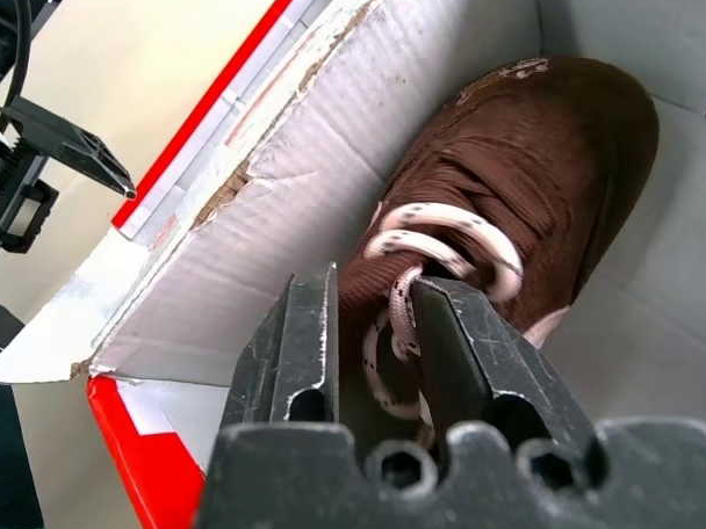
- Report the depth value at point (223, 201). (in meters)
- ~0.164 m
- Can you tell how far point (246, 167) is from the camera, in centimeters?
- ~16.3 cm
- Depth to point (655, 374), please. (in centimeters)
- ~16.3 cm
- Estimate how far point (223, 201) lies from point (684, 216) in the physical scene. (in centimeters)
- ~17.0 cm
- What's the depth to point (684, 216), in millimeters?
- ~170 mm
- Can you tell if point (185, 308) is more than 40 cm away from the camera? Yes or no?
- no
